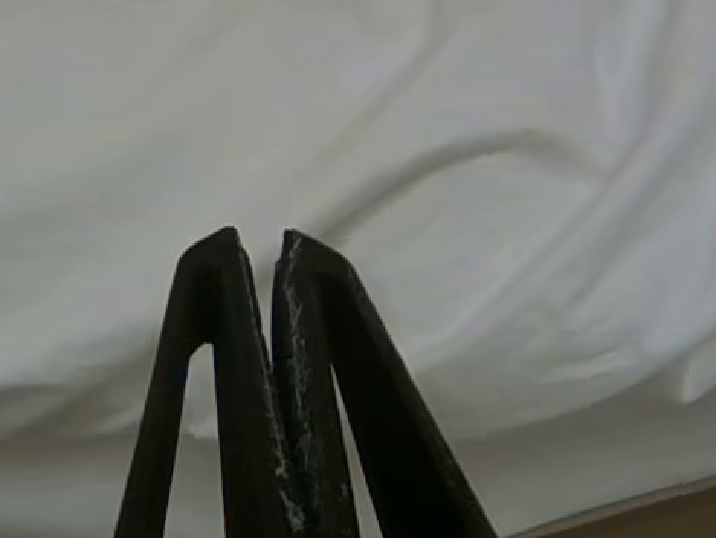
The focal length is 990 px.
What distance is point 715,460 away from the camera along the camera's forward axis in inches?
23.83

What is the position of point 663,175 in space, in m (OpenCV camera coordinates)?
(0.113, -0.035, 0.399)

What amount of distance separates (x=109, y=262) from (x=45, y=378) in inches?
1.88

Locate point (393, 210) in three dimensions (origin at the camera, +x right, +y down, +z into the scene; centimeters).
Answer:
(1.1, -2.2, 37.7)

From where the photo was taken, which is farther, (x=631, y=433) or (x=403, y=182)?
(x=631, y=433)

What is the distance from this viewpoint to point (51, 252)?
1.134 feet

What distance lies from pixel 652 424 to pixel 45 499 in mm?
326

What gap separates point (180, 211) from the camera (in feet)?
1.186

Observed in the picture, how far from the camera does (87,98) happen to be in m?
0.371

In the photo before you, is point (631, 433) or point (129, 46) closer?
point (129, 46)

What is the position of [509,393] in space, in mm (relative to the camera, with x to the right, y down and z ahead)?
(54, 47, 381)

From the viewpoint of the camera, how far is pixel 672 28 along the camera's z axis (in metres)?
0.422

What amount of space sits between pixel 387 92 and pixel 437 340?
0.098 meters

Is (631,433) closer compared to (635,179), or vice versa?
(635,179)

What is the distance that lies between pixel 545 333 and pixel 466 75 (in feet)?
0.333

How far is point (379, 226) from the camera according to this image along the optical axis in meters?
0.375

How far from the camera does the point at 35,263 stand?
1.127 feet

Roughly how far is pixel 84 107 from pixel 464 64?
146mm

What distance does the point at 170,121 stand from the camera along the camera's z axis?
0.374m

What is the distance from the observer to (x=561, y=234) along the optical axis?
1.262ft

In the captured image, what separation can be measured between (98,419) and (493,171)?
0.173 metres
